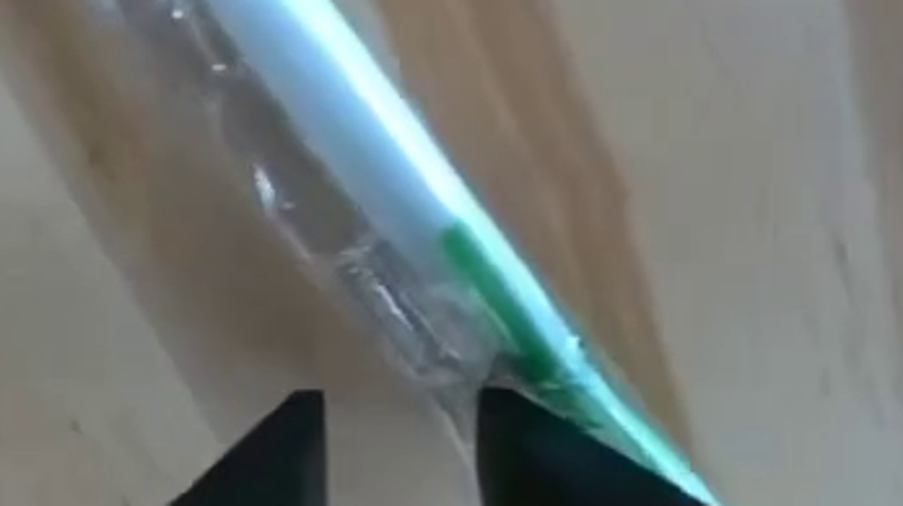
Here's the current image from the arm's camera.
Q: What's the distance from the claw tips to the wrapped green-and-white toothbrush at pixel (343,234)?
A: 2.6 cm.
